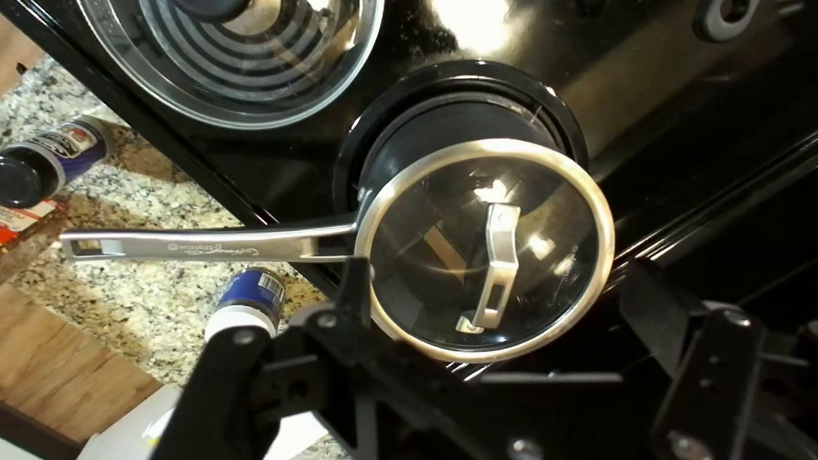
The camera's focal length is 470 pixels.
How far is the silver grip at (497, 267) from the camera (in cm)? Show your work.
Physical size ≈ 8.1 cm
Endpoints: (487, 328), (508, 204)
Apparent size = sqrt((508 - 487)^2 + (328 - 204)^2) = 126 px
Distance from the camera = focal length * physical size / apparent size = 470 * 8.1 / 126 = 30.2 cm
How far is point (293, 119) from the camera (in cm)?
36.0
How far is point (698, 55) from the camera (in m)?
0.40
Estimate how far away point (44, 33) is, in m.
0.35
